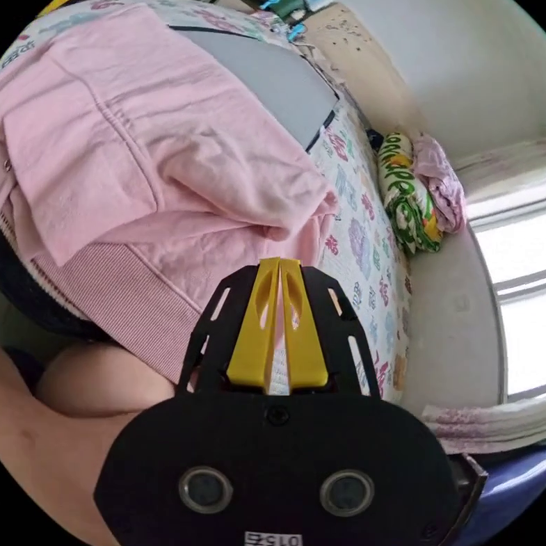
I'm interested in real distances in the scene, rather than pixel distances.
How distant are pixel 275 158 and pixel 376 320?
59.7 cm

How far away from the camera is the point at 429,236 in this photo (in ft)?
3.496

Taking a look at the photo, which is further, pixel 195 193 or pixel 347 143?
pixel 347 143

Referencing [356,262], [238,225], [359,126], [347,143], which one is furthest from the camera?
[359,126]

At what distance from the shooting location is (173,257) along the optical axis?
0.600 ft

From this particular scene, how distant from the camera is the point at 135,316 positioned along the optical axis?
0.157 meters

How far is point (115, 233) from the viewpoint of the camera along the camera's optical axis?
0.139 m

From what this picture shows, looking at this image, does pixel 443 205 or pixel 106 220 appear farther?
pixel 443 205

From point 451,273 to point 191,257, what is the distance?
4.811ft

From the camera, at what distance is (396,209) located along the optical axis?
1028 millimetres

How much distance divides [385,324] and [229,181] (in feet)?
2.482

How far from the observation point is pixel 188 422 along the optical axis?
43 millimetres

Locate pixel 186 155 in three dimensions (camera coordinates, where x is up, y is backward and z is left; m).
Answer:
(0.111, -0.157, 0.084)

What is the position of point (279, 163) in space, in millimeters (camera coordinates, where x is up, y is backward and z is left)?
(152, -248, -8)

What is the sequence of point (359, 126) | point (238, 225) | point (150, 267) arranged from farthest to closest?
point (359, 126) → point (238, 225) → point (150, 267)

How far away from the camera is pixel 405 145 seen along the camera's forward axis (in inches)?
46.80

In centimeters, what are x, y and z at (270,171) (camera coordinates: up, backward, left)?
(12.9, -22.9, 0.4)

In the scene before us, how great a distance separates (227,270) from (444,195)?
1370 mm

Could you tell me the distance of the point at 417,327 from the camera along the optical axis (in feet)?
3.136

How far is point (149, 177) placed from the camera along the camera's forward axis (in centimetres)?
14.4

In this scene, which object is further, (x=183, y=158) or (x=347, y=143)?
(x=347, y=143)

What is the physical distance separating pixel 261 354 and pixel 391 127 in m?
2.402

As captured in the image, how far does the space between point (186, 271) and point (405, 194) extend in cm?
123.2
